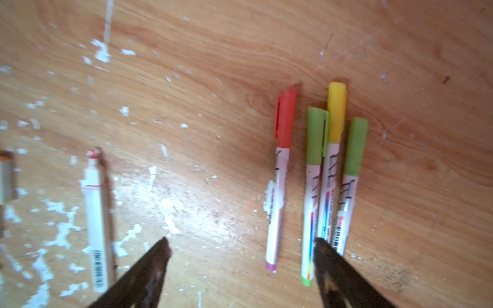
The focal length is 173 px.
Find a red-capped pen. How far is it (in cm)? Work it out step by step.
Position in the image: (279, 187)
Edges: (267, 268), (288, 89)
Size in the image = √((288 − 267)² + (268 − 89)²) = 180 px
Real size ≈ 14.1 cm
Depth = focal length × real size ÷ size in the image = 173 × 14.1 ÷ 180 = 13.6 cm
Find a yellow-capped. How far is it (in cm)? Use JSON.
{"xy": [331, 173], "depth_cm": 13.3}
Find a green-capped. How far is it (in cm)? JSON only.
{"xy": [313, 187], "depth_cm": 13.4}
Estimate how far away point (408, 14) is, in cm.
12.7
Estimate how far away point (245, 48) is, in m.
0.134
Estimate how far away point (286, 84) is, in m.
0.136
